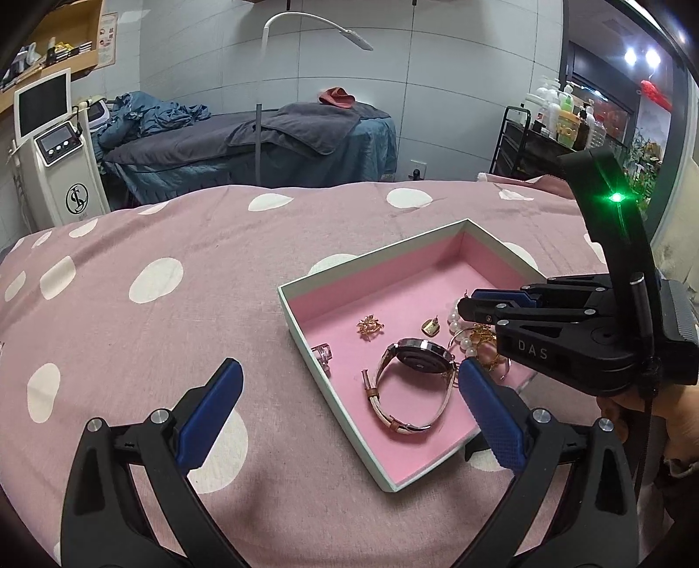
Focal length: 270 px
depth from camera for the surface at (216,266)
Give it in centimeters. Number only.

25.7

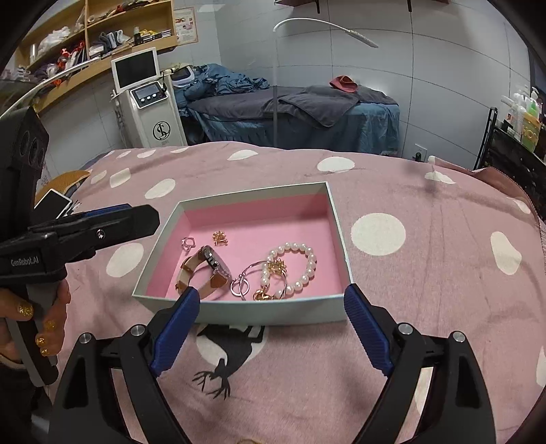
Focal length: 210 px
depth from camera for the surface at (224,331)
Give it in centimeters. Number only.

17.6

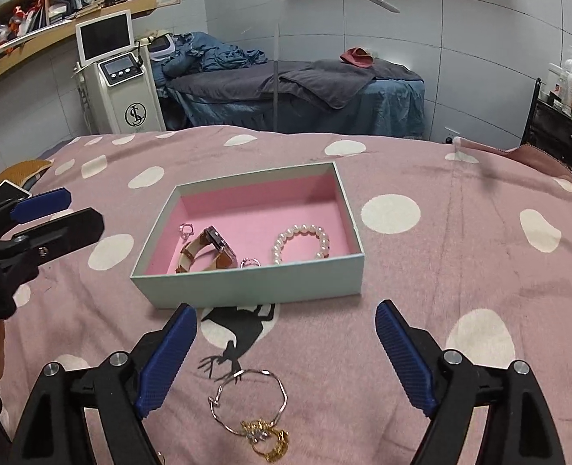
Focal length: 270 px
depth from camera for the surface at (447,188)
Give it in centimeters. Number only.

29.4

